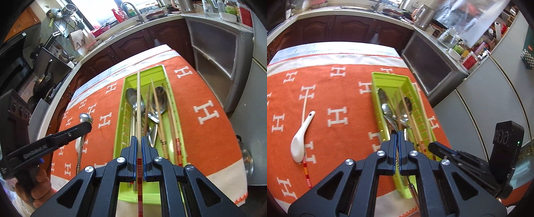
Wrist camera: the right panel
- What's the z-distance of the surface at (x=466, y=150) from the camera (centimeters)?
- The camera is 51.2 centimeters from the surface at (x=466, y=150).
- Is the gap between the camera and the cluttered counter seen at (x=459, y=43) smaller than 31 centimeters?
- no
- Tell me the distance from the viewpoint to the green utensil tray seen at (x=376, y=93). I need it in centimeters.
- It's 22.2 centimeters away.
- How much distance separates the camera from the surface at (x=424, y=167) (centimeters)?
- I'd estimate 6.4 centimeters.
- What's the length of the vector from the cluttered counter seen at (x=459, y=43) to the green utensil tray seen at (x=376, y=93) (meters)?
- My estimate is 0.901 meters.
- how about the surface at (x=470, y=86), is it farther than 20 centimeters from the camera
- yes
